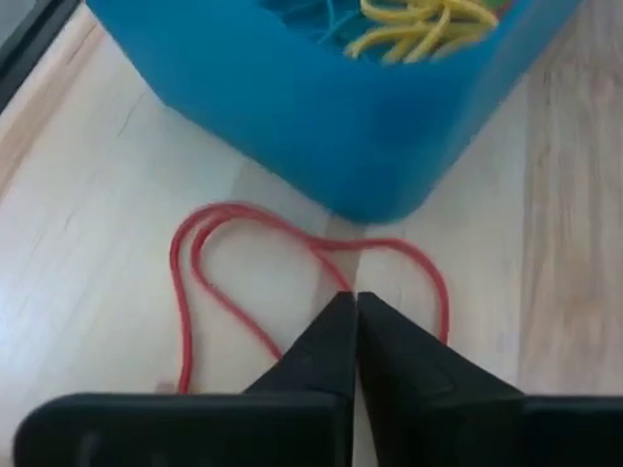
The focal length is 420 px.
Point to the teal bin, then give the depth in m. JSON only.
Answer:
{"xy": [327, 130], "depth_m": 0.090}

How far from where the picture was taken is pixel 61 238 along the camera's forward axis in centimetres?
12.7

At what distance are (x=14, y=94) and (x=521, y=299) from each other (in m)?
0.184

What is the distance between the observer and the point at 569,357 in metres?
0.100

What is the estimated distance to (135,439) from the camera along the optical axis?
0.118 ft

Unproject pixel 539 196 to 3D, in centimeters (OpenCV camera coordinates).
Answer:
(6.5, -1.1, 11.9)

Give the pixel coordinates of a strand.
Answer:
(338, 275)

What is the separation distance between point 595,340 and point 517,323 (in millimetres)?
18

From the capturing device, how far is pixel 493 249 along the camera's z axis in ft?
0.372

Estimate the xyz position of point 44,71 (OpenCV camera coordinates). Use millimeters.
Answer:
(-101, -61, 160)

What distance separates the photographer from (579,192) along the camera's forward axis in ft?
0.388

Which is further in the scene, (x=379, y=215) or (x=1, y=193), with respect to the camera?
(x=1, y=193)

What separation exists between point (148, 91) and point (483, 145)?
116 millimetres

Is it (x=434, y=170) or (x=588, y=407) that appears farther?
(x=434, y=170)

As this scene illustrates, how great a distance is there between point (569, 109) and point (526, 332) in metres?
0.075

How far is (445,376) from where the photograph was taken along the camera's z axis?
0.207 feet

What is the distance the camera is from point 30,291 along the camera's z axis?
120mm

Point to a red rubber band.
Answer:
(184, 301)

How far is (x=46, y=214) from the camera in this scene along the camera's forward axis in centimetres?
13.1
